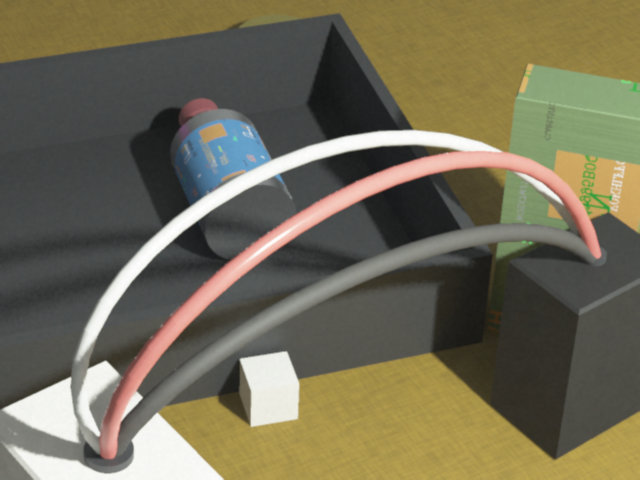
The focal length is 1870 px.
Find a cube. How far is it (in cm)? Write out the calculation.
Location: (269, 388)
Opposite edges: (264, 355), (274, 422)
Apparent span = √((274 − 264)² + (422 − 355)²) = 68 px
Physical span ≈ 4.2 cm
Distance = focal length × physical span / apparent span = 1870 × 4.2 / 68 = 115.5 cm
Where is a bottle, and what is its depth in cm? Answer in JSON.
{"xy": [218, 160], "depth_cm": 127.2}
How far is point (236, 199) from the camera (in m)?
1.250
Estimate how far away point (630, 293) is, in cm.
109.9
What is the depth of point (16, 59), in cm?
147.8
